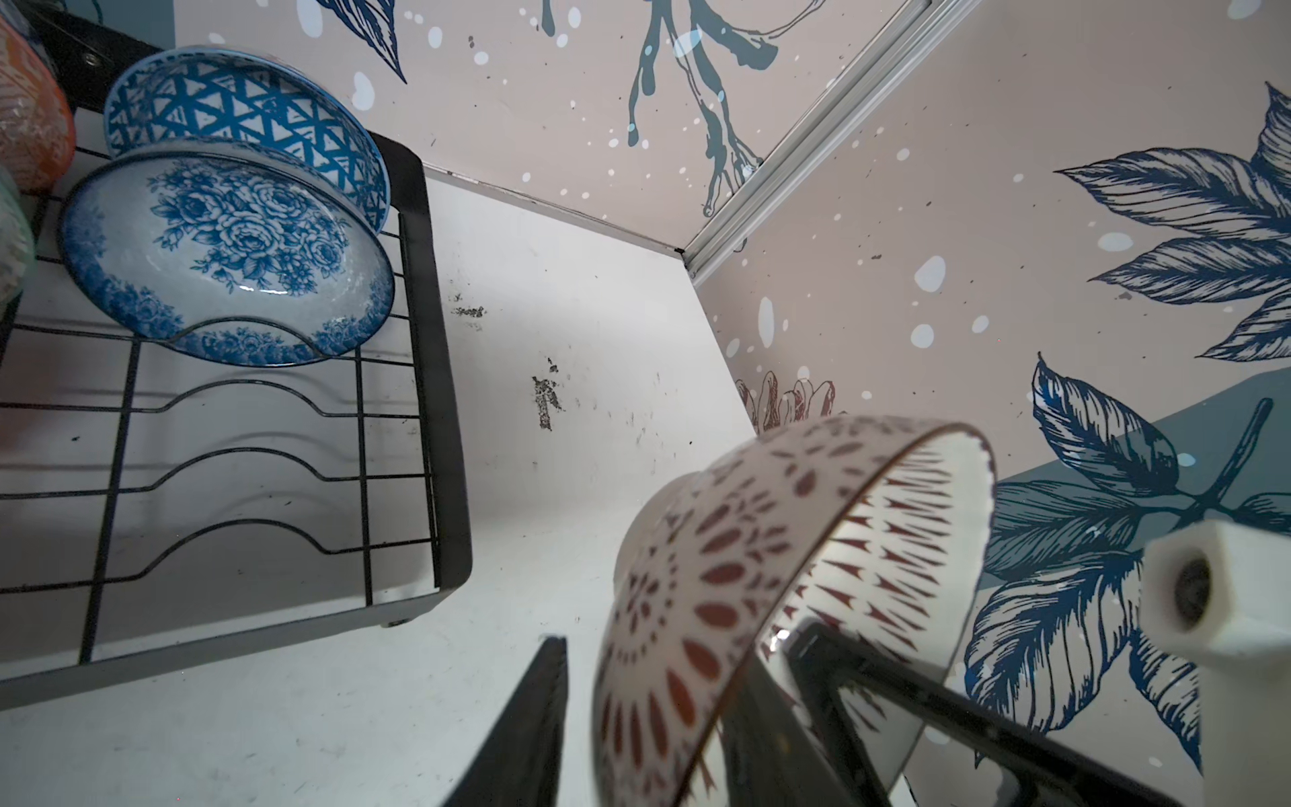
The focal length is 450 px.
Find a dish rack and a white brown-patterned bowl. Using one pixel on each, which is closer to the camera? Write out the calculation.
Dish rack: at (109, 506), depth ≈ 18.9 cm
White brown-patterned bowl: at (831, 525), depth ≈ 6.2 cm
Comparison: 6.2 < 18.9
Answer: white brown-patterned bowl
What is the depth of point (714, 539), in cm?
7.2
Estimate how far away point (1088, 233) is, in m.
0.392
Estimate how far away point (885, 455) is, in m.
0.069
